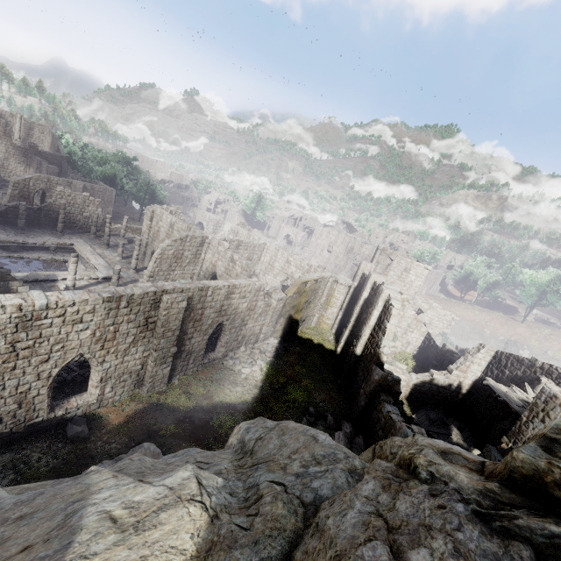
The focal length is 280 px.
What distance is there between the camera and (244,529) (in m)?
3.54

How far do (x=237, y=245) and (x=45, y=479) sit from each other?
23.9 m

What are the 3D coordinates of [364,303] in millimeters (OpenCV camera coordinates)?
(7587, 2105, 25422)

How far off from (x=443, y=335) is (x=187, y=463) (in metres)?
58.0

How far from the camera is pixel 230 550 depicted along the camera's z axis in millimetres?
3307

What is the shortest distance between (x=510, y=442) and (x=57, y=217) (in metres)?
45.7

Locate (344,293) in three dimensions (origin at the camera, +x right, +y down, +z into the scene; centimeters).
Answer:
(708, 140, 3083)

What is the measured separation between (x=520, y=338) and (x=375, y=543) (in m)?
71.9

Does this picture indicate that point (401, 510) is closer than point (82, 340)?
Yes

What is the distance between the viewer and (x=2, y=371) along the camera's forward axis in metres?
10.1

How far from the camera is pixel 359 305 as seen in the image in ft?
83.7

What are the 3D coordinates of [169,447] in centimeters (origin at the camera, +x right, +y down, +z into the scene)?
(-529, 797, 1338)

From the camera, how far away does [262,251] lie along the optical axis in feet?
116

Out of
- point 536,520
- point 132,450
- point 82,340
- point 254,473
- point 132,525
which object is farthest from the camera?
point 82,340

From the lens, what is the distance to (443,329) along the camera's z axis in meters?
35.8

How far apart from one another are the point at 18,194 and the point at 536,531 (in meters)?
55.6

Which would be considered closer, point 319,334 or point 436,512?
point 436,512

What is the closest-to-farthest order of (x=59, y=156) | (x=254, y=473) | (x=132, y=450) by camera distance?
1. (x=254, y=473)
2. (x=132, y=450)
3. (x=59, y=156)

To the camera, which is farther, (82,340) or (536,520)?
(82,340)

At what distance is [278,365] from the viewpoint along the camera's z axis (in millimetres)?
22391

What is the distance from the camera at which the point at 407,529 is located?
275 cm

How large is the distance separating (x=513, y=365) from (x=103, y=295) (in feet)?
83.7

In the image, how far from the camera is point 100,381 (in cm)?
1355
